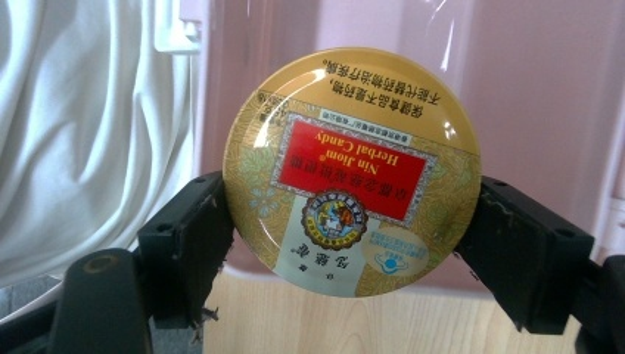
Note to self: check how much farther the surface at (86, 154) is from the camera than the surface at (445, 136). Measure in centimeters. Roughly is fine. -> 15 cm
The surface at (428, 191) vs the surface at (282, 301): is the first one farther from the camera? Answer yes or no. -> no
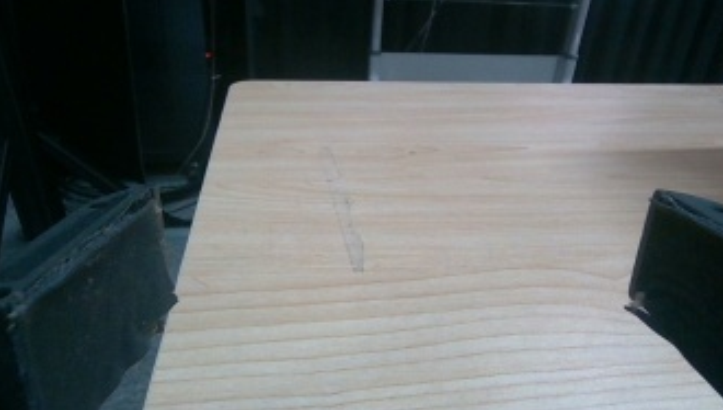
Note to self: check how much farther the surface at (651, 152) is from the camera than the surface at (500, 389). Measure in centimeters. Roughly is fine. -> 19 cm
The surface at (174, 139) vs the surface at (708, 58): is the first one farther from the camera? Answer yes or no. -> no
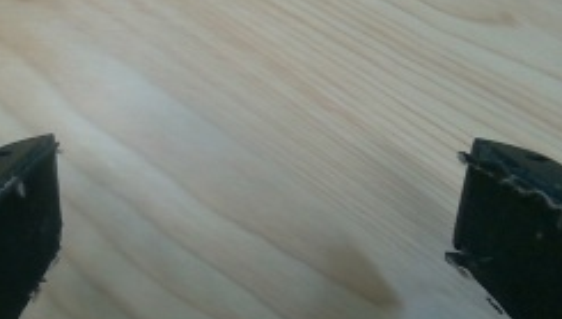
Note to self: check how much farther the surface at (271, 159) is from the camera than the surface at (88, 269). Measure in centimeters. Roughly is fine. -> 2 cm
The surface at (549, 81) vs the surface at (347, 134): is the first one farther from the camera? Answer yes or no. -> yes
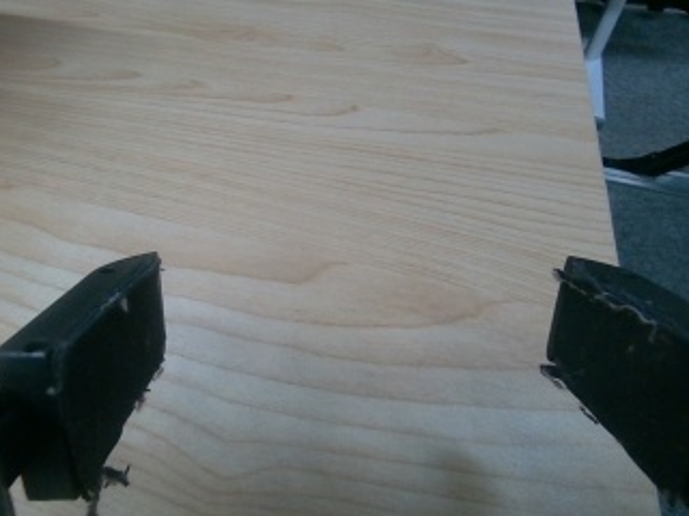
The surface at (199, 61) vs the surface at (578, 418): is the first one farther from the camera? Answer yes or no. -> yes
